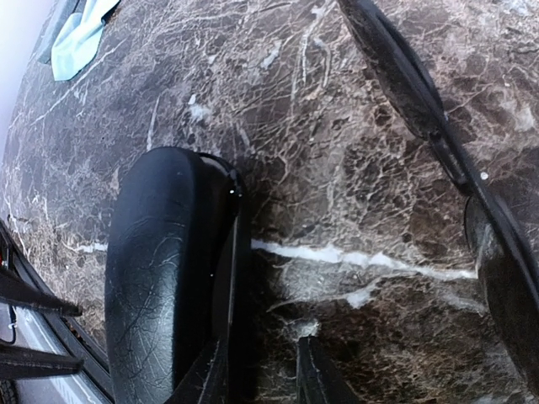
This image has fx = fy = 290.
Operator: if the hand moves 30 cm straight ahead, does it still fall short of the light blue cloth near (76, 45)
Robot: no
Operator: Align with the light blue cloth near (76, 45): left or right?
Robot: left
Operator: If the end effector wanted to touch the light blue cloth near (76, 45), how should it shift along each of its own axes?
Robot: left: 20.8 cm, then up: 14.0 cm, then forward: 23.2 cm
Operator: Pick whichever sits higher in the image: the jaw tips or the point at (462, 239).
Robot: the point at (462, 239)
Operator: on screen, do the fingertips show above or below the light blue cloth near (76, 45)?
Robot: below
